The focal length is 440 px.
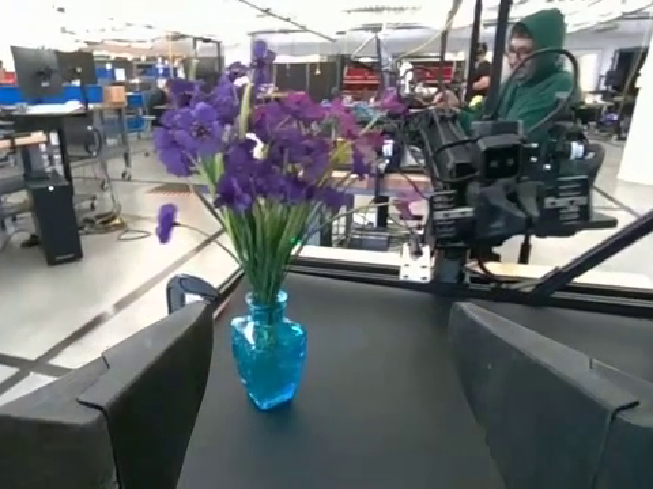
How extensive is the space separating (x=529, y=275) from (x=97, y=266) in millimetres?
3052

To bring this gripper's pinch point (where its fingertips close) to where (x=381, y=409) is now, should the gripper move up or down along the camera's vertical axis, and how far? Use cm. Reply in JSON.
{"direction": "down", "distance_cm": 16.2}

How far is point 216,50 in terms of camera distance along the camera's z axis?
14.954ft

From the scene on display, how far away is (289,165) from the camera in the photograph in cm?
40.3

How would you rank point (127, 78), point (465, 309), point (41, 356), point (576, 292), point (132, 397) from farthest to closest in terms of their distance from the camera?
point (127, 78)
point (41, 356)
point (576, 292)
point (465, 309)
point (132, 397)

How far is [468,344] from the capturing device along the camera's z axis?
99 millimetres

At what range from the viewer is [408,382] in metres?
0.534

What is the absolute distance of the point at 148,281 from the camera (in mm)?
2857

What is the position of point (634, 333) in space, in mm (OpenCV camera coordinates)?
(437, 127, 652)

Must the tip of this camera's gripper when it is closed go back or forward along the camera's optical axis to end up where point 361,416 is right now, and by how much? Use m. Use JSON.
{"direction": "forward", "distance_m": 0.367}

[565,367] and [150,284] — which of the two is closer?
[565,367]

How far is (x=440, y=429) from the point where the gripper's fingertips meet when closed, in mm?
407

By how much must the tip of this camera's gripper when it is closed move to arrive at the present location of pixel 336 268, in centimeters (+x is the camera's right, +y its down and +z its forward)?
(1.5, 2.4, 71.5)

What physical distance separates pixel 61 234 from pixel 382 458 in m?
3.357

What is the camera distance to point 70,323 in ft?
7.745

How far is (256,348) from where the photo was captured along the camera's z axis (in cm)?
45.8

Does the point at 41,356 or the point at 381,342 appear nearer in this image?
the point at 381,342

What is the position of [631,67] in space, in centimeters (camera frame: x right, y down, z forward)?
(277.5, -161.8, 419.2)

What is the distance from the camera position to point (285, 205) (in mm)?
421

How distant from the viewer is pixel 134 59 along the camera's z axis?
15.069 feet

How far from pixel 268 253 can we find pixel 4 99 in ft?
14.186

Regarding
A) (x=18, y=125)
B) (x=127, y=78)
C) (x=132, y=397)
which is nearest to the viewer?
(x=132, y=397)

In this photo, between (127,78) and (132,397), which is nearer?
(132,397)

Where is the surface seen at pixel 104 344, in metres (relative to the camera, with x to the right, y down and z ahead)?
(-1.148, 0.516, 2.187)

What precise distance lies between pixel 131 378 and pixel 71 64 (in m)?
4.783

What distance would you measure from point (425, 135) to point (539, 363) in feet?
2.532

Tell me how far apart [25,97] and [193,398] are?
14.938ft
